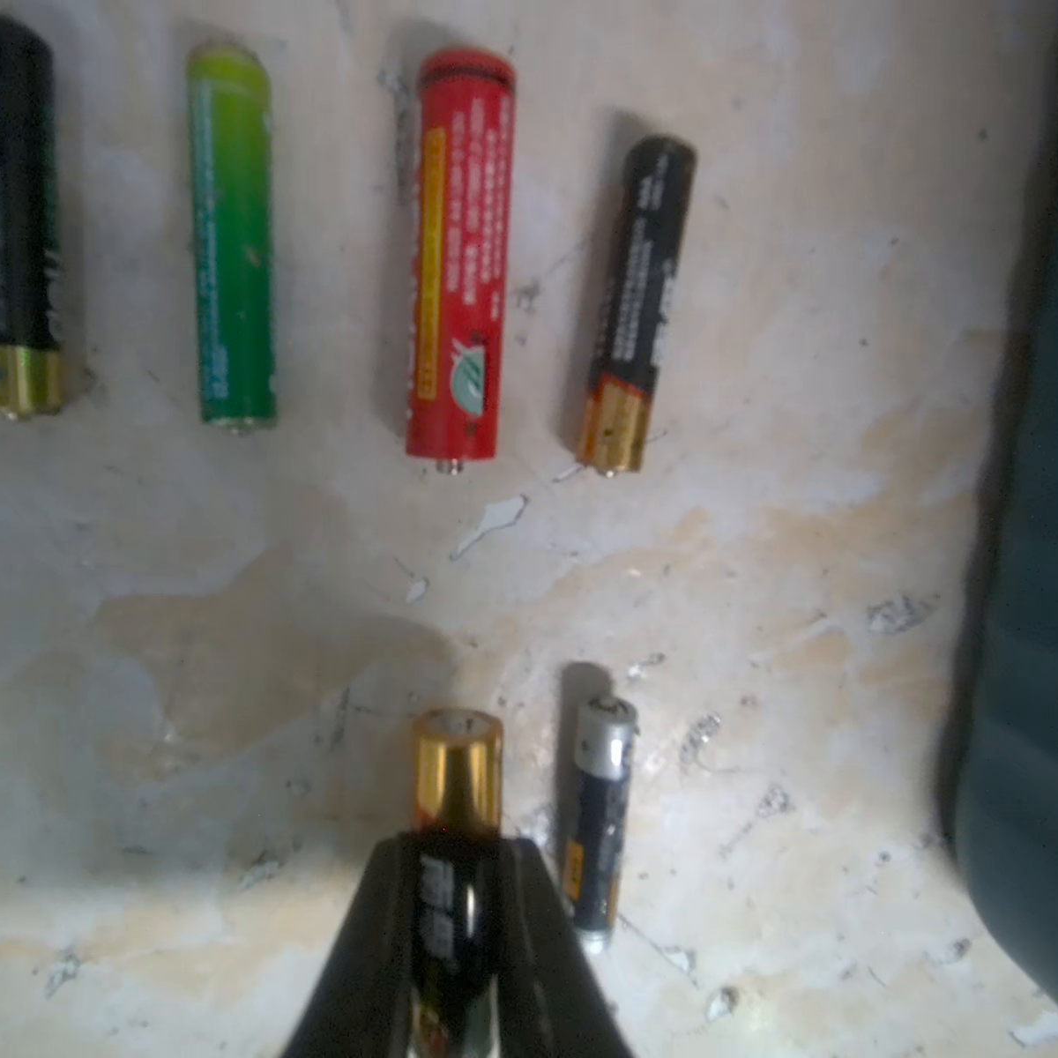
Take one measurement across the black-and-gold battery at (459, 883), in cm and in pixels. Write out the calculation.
True span ≈ 1.1 cm
Opposite edges: (418, 883), (494, 883)
Span in pixels = 494 − 418 = 76 px
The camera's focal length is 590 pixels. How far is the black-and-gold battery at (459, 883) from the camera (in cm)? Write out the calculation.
Distance = focal length × true span ÷ span in pixels = 590 × 1.1 ÷ 76 = 8.5 cm
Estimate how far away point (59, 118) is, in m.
0.078
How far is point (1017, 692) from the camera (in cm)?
9.7
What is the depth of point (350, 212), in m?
0.085
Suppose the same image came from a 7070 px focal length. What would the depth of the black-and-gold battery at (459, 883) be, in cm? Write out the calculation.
Distance = focal length × true span ÷ span in pixels = 7070 × 1.1 ÷ 76 = 102.3 cm
